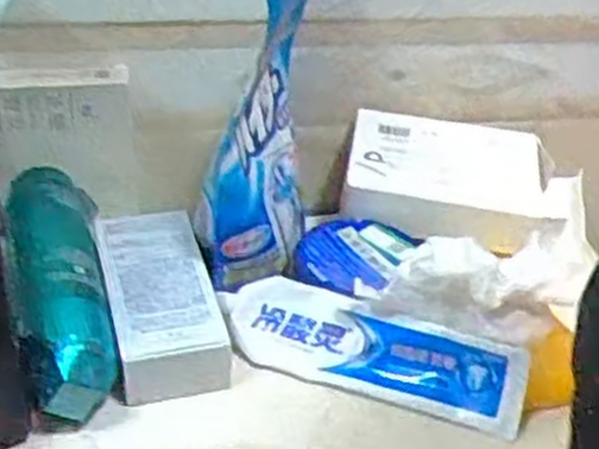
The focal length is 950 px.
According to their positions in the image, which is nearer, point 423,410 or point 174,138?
point 423,410

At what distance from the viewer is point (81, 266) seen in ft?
1.530

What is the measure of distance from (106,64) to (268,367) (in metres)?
0.195

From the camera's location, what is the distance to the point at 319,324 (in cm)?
47.5

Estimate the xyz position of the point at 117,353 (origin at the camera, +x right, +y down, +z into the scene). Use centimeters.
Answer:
(-8.4, 6.0, 44.0)

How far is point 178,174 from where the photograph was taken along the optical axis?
0.570 meters

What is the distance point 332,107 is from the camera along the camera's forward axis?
1.880ft

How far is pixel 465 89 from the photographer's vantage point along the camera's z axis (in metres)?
0.578

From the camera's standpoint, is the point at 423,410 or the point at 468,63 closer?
the point at 423,410

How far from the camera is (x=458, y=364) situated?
45.4 cm

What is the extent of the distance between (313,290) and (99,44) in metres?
0.184

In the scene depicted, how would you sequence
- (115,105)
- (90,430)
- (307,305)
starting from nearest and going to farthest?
(90,430)
(307,305)
(115,105)

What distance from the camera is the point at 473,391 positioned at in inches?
17.79

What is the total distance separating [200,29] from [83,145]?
0.309ft

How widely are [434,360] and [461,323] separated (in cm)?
2.3

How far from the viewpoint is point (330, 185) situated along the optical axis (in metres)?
0.610

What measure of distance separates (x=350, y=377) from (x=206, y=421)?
73mm

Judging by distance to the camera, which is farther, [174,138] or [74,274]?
[174,138]

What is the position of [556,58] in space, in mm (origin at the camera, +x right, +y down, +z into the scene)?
(155, -100, 569)

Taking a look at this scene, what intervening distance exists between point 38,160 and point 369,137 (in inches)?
7.45

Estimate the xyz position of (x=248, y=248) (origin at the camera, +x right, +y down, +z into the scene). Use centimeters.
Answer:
(-2.6, 1.3, 49.5)

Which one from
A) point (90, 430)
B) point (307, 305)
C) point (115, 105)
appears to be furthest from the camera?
point (115, 105)

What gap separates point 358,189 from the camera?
0.520 metres
